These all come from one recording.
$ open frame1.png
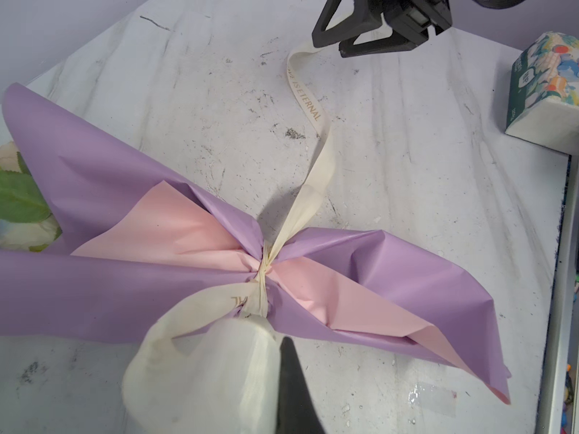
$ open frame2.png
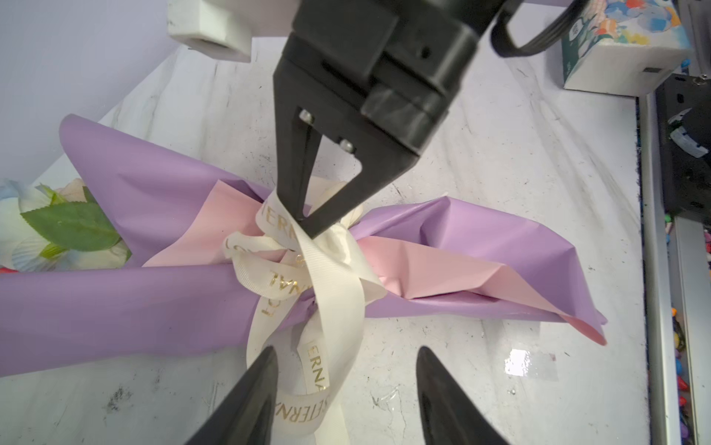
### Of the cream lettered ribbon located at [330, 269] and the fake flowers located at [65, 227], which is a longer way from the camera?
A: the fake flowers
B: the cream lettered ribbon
A

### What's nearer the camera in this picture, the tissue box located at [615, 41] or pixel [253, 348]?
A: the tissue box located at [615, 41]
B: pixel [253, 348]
B

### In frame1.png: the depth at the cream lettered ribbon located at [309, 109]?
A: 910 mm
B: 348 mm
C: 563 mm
B

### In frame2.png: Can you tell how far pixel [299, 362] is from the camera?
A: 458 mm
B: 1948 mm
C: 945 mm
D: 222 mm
D

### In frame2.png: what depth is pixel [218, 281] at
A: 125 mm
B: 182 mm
B

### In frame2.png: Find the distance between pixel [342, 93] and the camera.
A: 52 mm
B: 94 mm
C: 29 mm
B

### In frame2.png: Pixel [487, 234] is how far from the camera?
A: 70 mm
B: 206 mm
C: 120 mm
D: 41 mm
B

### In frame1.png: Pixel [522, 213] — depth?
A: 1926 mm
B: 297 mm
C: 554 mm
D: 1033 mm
B

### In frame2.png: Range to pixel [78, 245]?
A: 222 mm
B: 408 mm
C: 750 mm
A

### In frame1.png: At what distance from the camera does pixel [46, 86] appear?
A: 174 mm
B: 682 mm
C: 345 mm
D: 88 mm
C

